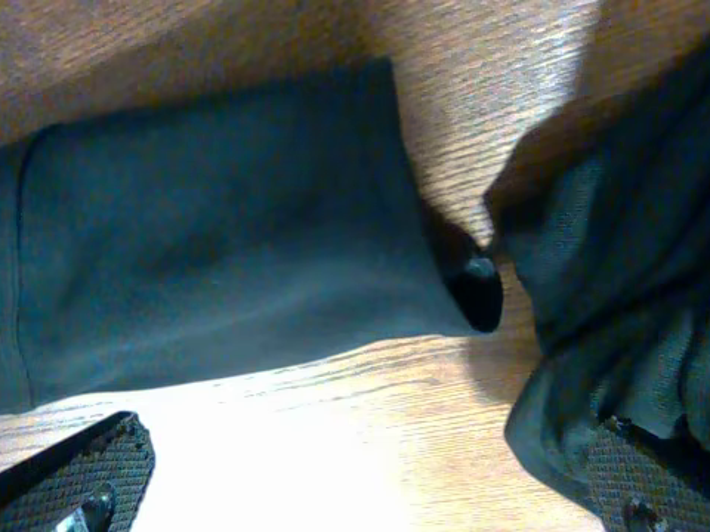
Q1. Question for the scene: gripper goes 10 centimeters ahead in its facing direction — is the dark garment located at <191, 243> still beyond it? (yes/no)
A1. No.

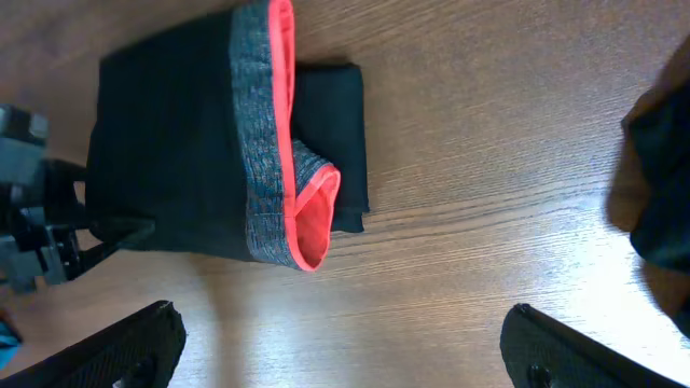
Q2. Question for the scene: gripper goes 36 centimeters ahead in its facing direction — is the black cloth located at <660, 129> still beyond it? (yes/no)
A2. No.

